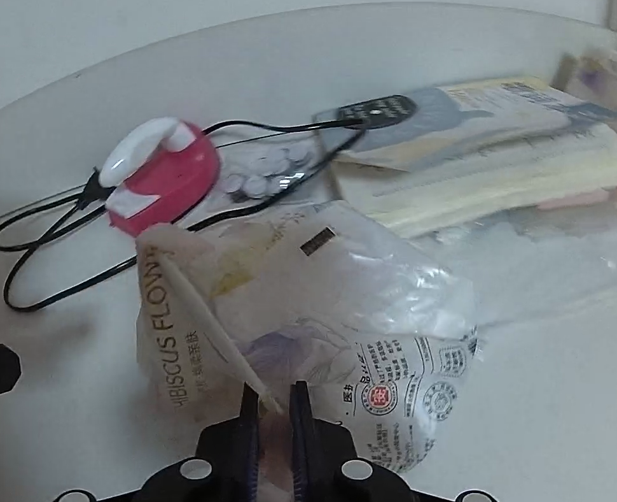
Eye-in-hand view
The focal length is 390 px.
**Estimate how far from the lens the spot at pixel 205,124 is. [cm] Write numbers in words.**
twenty-nine centimetres

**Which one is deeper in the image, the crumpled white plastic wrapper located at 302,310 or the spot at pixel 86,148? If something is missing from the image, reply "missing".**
the spot at pixel 86,148

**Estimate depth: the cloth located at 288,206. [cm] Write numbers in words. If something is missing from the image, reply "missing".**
missing

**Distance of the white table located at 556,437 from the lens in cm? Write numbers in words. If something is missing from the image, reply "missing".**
fourteen centimetres

